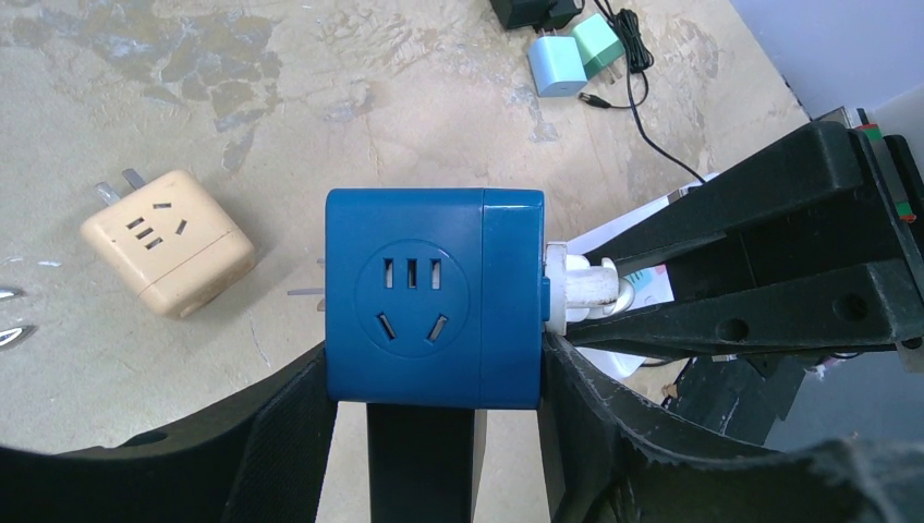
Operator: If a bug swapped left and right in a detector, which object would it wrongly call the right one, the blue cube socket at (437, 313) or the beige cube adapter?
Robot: the beige cube adapter
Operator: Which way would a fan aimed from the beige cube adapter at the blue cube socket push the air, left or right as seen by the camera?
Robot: right
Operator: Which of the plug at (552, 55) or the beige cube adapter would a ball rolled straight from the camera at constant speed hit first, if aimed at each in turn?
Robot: the beige cube adapter
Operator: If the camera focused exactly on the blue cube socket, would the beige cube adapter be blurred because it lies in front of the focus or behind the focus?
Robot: behind the focus
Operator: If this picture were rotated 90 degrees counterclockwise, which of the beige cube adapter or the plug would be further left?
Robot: the plug
